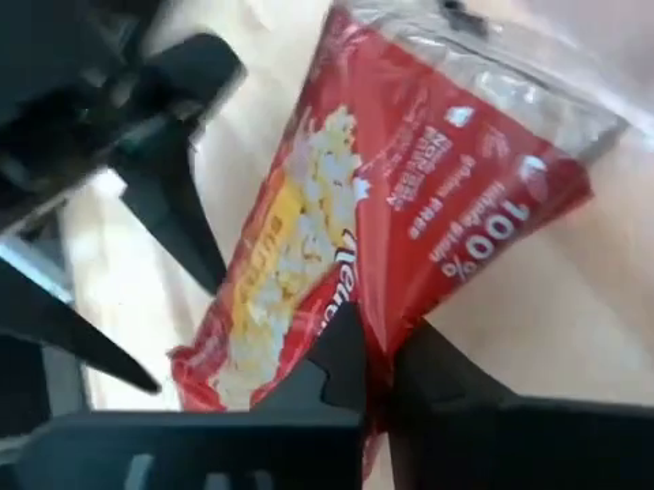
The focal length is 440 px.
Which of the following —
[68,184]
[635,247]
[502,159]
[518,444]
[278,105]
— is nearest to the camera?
[518,444]

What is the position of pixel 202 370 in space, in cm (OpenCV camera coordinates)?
(-5.1, 5.1, 17.8)

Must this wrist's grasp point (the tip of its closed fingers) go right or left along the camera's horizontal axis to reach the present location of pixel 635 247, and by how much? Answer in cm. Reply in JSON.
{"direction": "right", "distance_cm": 7.5}

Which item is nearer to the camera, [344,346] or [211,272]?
[344,346]

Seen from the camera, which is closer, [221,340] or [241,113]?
[221,340]

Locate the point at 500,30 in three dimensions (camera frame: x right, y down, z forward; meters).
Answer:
(0.061, -0.076, 0.157)

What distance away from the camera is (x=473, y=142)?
81 millimetres

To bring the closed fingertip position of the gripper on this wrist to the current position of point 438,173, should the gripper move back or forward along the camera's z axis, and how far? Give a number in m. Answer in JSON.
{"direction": "back", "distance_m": 0.025}

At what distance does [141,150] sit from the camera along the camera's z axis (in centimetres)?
17.4

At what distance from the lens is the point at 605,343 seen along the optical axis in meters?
0.119

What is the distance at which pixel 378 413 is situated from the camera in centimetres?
8.7

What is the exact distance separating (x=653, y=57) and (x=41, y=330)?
0.204 meters

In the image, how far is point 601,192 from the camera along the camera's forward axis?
0.127 meters

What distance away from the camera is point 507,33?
6.10 inches

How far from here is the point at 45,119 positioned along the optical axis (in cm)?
14.3

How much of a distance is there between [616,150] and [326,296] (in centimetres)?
9.2

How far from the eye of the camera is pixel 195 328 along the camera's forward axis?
0.248m

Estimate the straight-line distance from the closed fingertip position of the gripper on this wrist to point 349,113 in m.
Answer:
0.050

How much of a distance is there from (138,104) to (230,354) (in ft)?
0.343

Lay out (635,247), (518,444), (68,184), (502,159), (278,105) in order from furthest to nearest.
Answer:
1. (278,105)
2. (68,184)
3. (635,247)
4. (502,159)
5. (518,444)

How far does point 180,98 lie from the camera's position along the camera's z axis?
0.594 feet

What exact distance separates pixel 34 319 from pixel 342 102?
4.80 inches

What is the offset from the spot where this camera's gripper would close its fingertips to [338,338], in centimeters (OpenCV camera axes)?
(-0.6, -0.1, -2.7)

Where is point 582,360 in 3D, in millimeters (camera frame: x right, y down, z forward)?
(70, 32, 121)

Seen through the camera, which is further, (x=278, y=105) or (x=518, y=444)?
(x=278, y=105)

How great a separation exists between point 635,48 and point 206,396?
18.4cm

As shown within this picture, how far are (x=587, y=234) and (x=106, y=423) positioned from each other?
132 millimetres
